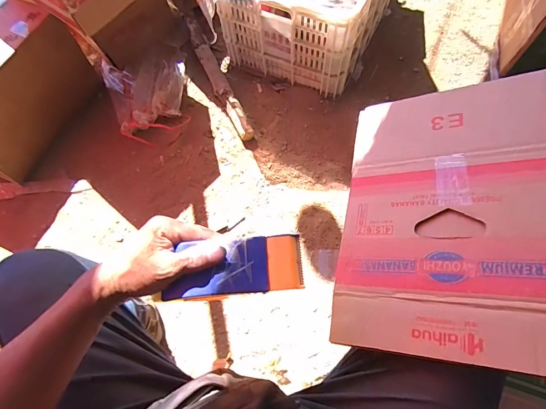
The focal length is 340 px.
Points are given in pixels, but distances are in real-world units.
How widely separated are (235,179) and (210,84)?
0.343 metres

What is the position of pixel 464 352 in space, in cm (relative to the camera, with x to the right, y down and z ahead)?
(19.6, 15.1, 35.0)

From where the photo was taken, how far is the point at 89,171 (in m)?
0.997

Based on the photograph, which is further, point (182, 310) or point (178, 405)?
point (182, 310)

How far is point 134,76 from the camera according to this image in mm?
1110

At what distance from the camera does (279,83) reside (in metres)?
1.063

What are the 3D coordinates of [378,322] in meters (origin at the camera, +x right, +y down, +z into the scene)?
(0.126, 0.140, 0.408)

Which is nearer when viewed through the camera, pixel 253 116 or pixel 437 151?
pixel 437 151

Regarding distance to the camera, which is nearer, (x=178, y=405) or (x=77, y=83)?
(x=178, y=405)

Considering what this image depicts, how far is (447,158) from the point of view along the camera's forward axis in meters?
0.477

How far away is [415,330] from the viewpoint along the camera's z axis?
15.09 inches

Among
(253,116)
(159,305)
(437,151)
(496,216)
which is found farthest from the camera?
(253,116)

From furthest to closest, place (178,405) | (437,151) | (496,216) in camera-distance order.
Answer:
1. (437,151)
2. (496,216)
3. (178,405)

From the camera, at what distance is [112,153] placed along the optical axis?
101.0cm

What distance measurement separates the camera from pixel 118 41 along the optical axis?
1091 millimetres

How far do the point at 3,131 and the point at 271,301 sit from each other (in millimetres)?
820

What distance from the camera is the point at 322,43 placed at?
88.6 cm

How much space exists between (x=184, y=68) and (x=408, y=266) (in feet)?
3.195

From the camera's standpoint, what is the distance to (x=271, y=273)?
36.1cm

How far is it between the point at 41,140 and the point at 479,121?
108.1 centimetres

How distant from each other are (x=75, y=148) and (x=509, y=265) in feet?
3.572

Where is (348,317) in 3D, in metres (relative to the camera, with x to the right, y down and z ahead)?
(0.094, 0.141, 0.430)

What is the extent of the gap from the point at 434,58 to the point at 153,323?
1.146m
